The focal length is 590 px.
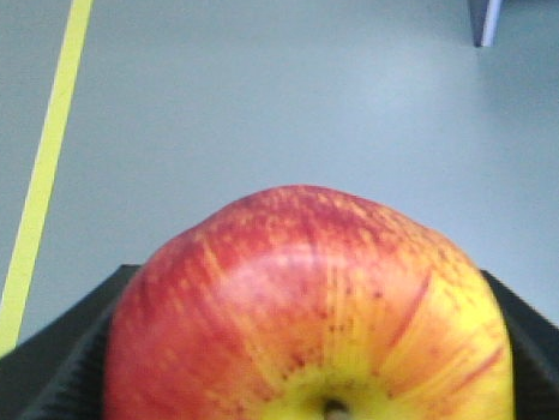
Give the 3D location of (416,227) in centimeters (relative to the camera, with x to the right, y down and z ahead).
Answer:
(2.5, 0.3, 10.6)

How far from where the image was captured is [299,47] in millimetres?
1432

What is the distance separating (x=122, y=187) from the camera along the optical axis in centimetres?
138.6

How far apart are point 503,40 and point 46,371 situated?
1.421 meters

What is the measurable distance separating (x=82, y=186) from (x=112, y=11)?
0.513 metres

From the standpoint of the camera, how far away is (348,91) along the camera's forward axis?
1.361 m

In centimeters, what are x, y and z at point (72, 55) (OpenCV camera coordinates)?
(-53.9, -40.5, 156.2)

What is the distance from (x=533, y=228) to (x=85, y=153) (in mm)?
1016

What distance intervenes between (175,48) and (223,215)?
1482 millimetres

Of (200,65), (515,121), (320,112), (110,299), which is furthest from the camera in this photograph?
(200,65)

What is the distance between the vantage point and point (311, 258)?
3.55 inches

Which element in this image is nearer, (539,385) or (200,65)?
(539,385)

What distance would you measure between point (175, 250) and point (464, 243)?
3.753 feet

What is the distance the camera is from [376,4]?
143.6 centimetres

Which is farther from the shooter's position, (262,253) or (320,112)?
(320,112)

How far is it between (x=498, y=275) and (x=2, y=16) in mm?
1454

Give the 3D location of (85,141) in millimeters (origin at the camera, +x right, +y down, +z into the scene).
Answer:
(-466, -168, 1455)

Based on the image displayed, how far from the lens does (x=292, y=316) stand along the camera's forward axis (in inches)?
3.42

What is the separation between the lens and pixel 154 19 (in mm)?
1553

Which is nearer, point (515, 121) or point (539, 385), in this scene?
point (539, 385)

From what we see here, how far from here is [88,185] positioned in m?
1.408

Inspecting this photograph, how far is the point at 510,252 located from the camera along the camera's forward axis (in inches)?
45.41

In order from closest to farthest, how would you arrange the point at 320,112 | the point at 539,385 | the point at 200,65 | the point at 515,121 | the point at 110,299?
1. the point at 539,385
2. the point at 110,299
3. the point at 515,121
4. the point at 320,112
5. the point at 200,65
